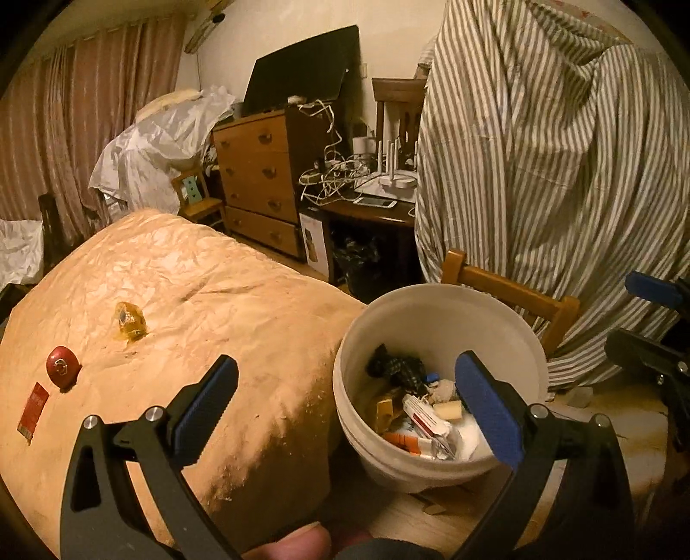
Query: The surface at (x=484, y=481) is how far from the camera? (Unit: cm) Answer in JSON.
Result: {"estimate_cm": 32.9}
Query: The surface at (x=287, y=183) is how far from the camera? (Unit: cm) Answer in JSON.
Result: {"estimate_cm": 119.8}
Query: The surface at (x=192, y=132) is how far from the camera? (Unit: cm) Answer in JSON.
Result: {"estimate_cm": 146.7}
Query: The surface at (x=541, y=377) is how far from the camera? (Unit: cm) Answer in JSON.
Result: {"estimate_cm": 22.6}
